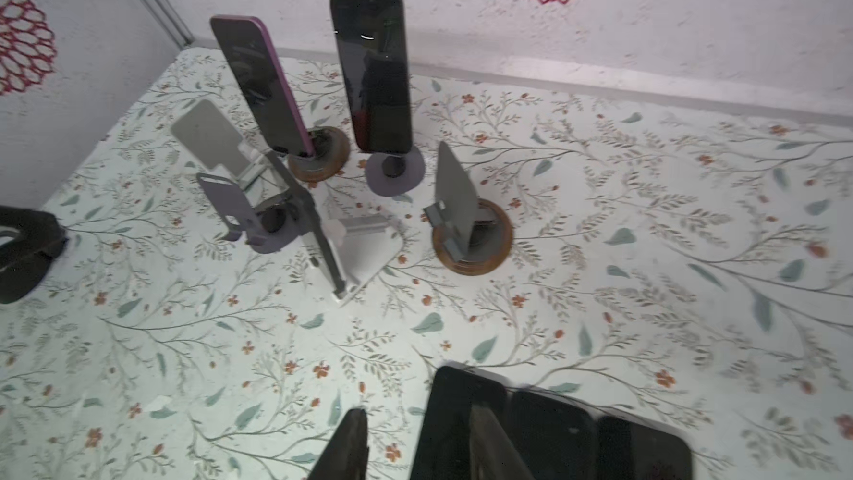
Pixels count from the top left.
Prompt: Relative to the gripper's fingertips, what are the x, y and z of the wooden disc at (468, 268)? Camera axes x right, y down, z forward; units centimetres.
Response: (5.5, -2.4, 26.0)

